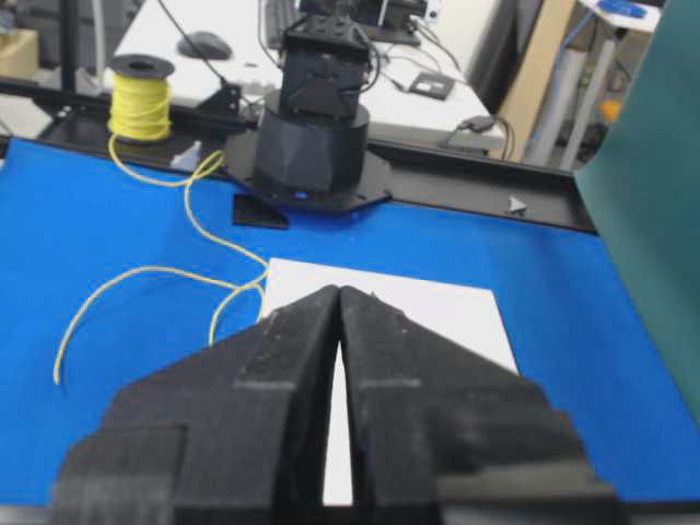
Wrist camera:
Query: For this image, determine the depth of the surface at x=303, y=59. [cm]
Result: about 64.7 cm
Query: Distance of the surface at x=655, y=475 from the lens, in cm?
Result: about 51.9 cm
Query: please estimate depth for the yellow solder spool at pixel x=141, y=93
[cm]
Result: about 79.9 cm
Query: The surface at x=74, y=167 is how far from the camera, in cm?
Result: about 75.8 cm
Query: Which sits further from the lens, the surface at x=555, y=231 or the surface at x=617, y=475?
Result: the surface at x=555, y=231
